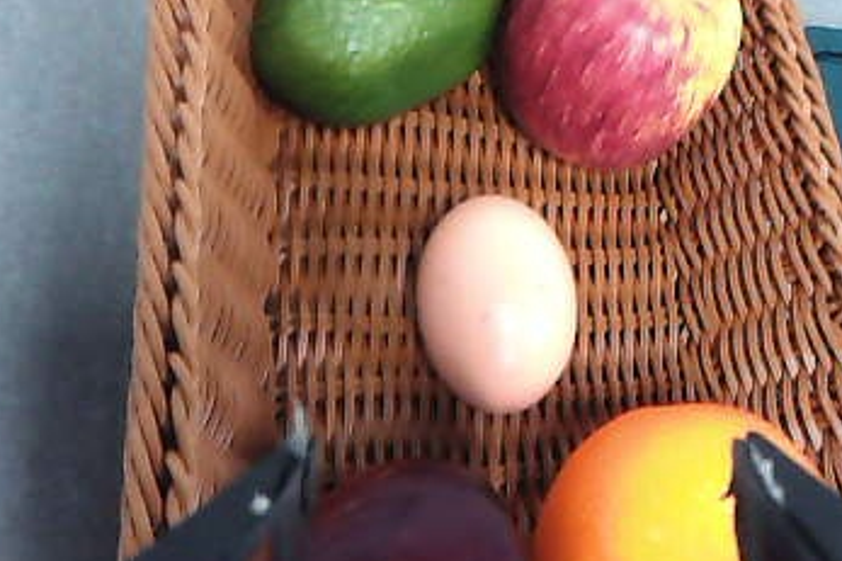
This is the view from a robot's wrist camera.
Query: How wide do my fingers need to spread to hold the egg? Reply in plain English.
Result: It's about 1.7 inches across.
Query: Please estimate how far the apple near (619, 42) lies from the green fruit near (377, 18). Reply in plain English.
Result: 2.7 inches or so.
Query: From this vantage point, how far off is the egg? Reply in plain English.
Result: 11.5 inches, roughly.
